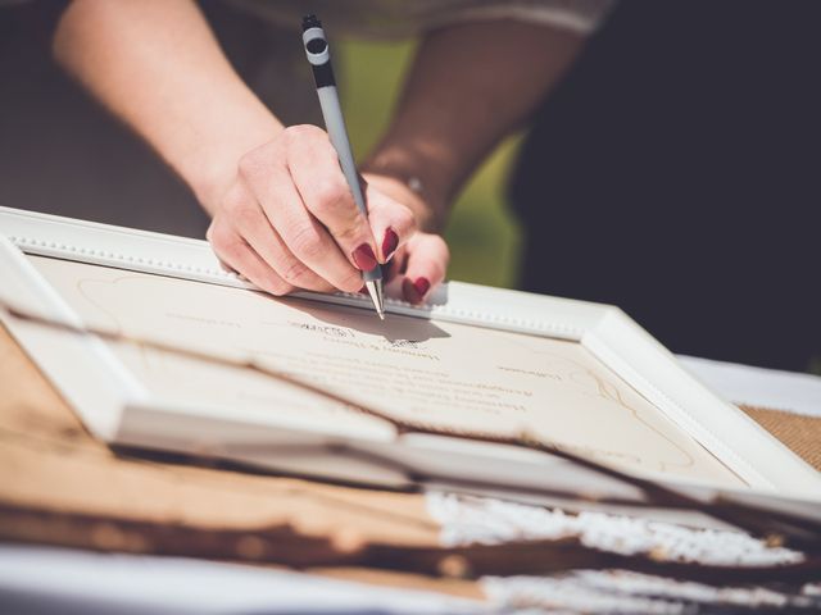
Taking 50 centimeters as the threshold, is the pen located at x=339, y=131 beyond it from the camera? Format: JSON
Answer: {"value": false}
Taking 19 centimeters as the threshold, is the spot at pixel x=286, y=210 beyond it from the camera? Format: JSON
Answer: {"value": true}
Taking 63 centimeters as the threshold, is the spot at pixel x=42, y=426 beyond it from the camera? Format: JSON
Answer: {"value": false}
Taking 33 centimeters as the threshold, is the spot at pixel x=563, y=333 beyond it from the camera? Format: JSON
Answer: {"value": true}
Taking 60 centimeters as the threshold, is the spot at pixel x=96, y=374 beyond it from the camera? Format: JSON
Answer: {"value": false}
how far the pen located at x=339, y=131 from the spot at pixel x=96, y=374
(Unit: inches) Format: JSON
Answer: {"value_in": 6.3}
